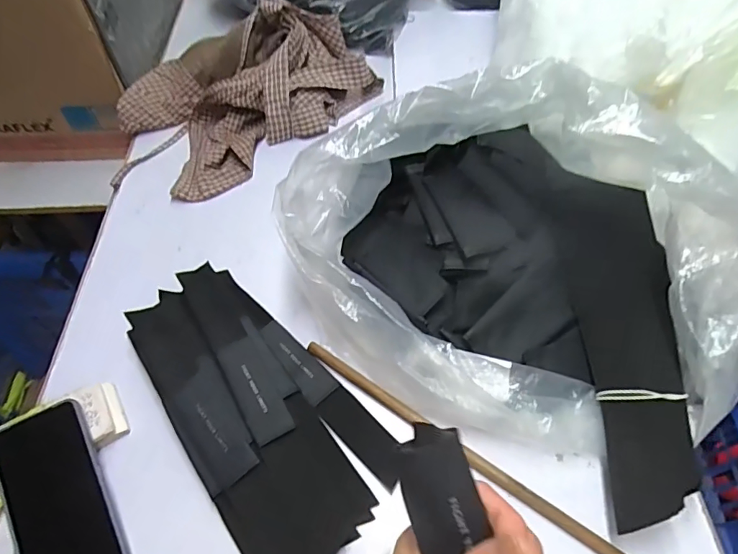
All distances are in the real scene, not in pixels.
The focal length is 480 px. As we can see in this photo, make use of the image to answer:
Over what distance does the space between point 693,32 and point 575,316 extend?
0.305 meters

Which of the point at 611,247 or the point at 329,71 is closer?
the point at 611,247

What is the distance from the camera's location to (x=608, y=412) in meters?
0.431

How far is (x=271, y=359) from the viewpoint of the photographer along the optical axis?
1.551 feet

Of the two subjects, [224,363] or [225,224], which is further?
[225,224]

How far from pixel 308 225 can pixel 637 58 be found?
0.367 meters

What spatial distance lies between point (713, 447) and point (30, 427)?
1041mm

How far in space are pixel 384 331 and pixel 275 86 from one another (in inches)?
16.21

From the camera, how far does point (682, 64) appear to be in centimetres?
50.7

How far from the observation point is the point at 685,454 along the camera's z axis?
0.407 m

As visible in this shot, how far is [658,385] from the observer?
0.443 metres

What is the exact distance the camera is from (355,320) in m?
0.449

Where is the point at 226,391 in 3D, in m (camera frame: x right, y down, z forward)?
(-0.133, 0.107, 0.439)

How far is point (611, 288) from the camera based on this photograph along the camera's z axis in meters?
0.490

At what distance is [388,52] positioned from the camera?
792 millimetres

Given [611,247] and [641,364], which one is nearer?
[641,364]

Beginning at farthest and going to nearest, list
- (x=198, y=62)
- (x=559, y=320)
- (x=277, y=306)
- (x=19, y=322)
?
1. (x=19, y=322)
2. (x=198, y=62)
3. (x=277, y=306)
4. (x=559, y=320)

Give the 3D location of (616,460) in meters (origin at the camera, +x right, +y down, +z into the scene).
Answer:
(0.206, 0.153, 0.407)

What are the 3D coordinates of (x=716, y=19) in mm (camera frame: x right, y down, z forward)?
(337, -250, 503)

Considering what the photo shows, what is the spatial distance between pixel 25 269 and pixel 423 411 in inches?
41.02

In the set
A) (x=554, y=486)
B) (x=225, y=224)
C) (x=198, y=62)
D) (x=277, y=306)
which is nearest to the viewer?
(x=554, y=486)

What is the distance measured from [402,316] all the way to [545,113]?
224 millimetres

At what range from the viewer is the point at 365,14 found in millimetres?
802
